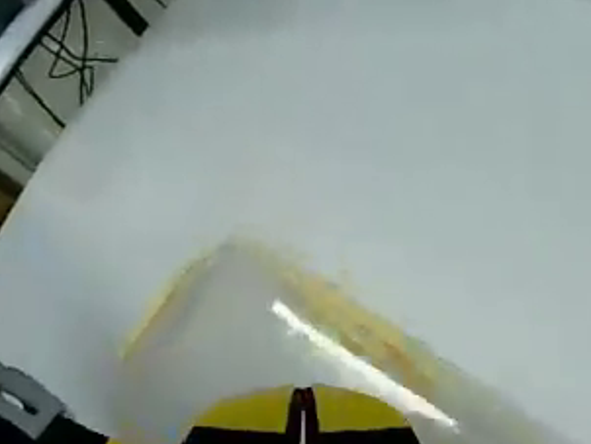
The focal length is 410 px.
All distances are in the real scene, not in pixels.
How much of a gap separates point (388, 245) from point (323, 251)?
3.9 centimetres

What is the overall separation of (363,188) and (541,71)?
5.79 inches

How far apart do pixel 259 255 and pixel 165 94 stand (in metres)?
0.261

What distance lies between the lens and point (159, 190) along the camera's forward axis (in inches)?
13.54

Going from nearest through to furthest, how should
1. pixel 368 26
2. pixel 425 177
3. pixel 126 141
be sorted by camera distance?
pixel 425 177, pixel 368 26, pixel 126 141

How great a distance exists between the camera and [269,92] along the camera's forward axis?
1.112ft

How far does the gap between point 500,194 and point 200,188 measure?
0.218m

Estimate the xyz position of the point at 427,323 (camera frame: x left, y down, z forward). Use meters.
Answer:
(-0.065, 0.051, 0.194)

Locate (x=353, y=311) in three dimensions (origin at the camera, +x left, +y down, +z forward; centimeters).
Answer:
(-3.1, 4.8, 21.5)

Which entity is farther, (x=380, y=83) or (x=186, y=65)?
(x=186, y=65)

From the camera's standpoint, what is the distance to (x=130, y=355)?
10.63 inches

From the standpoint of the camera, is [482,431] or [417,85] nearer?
[482,431]

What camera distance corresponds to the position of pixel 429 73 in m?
0.269

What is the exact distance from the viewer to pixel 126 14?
27.82 inches

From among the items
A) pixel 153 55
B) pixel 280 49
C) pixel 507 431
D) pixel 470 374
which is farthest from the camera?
pixel 153 55

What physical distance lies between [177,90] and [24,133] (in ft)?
6.162

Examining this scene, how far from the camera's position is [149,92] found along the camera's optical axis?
0.452 meters

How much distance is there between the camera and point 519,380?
0.159 meters

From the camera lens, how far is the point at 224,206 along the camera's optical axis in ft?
0.976

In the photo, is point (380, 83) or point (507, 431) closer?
point (507, 431)

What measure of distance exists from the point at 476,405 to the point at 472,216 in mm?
99

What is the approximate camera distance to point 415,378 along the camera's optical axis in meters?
0.183

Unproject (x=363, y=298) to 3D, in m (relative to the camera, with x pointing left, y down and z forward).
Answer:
(-0.036, 0.041, 0.216)
